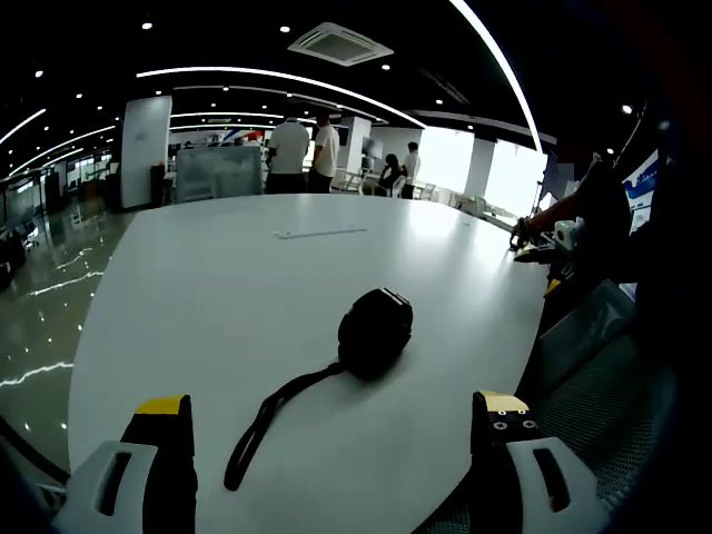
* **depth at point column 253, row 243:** 0.516 metres
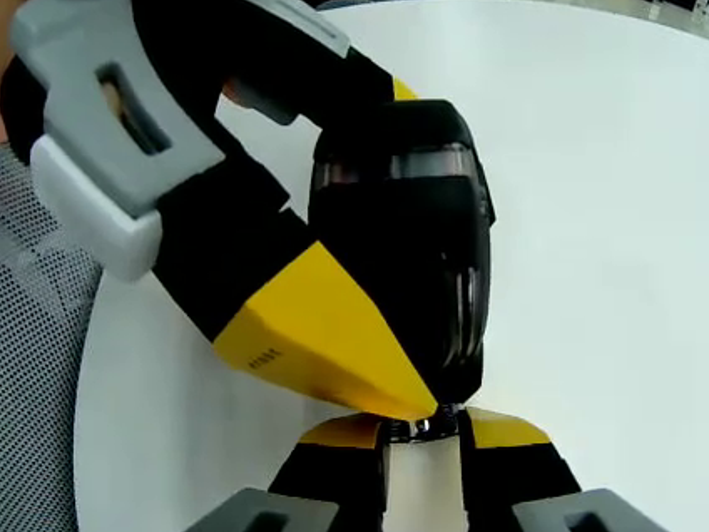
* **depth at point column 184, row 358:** 0.155 metres
